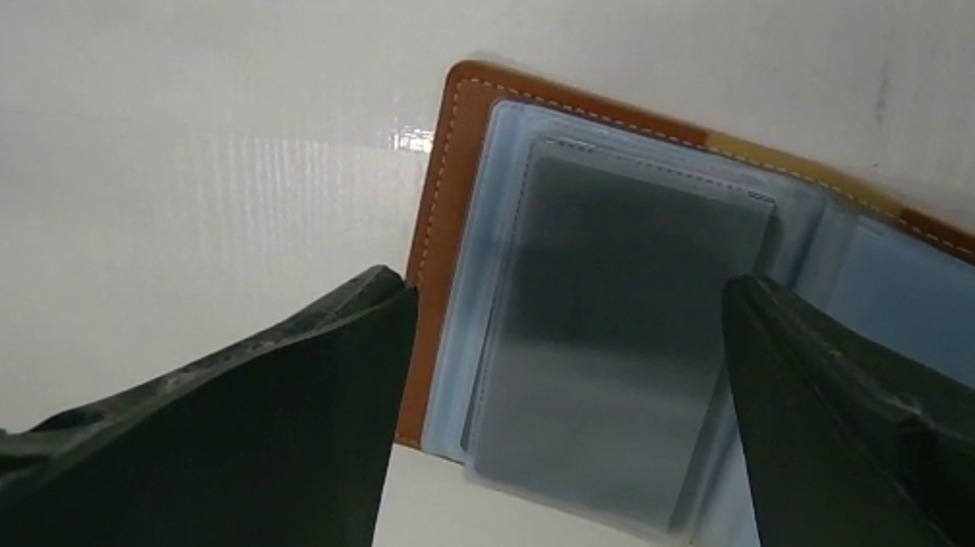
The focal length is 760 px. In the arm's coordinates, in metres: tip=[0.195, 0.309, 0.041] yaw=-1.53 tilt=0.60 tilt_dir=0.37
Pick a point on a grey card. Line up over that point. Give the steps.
Grey card: pixel (614, 317)
Spot straight below the gripper: (589, 247)
Offset right in the image ≈ 0.006 m
Offset up in the image ≈ -0.016 m
Image right, in the arm's axes = (cos(yaw), sin(yaw)) = (cos(-1.53), sin(-1.53)) = (0.041, -0.999)
Image up, in the arm's axes = (-sin(yaw), cos(yaw)) = (0.999, 0.041)
Move = offset right × image right + offset up × image up = 0.006 × (0.041, -0.999) + (-0.016) × (0.999, 0.041) = (-0.016, -0.007) m
New position = tip + move = (0.195, 0.309) + (-0.016, -0.007) = (0.179, 0.302) m
Length of the move = √((-0.016)² + (-0.007)²) = 0.017 m
Lined up before the move (within 0.02 m)? 0.017 < 0.02, so yes
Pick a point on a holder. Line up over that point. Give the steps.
Holder: pixel (972, 317)
Spot straight below the gripper: (589, 247)
Offset right in the image ≈ 0.077 m
Offset up in the image ≈ -0.002 m
Image right, in the arm's axes = (cos(yaw), sin(yaw)) = (cos(-1.53), sin(-1.53)) = (0.041, -0.999)
Image up, in the arm's axes = (-sin(yaw), cos(yaw)) = (0.999, 0.041)
Move = offset right × image right + offset up × image up = 0.077 × (0.041, -0.999) + (-0.002) × (0.999, 0.041) = (0.001, -0.077) m
New position = tip + move = (0.195, 0.309) + (0.001, -0.077) = (0.196, 0.232) m
Length of the move = √(0.001² + (-0.077)²) = 0.077 m
Lined up before the move (within 0.02 m)? 0.077 ≥ 0.02, so no
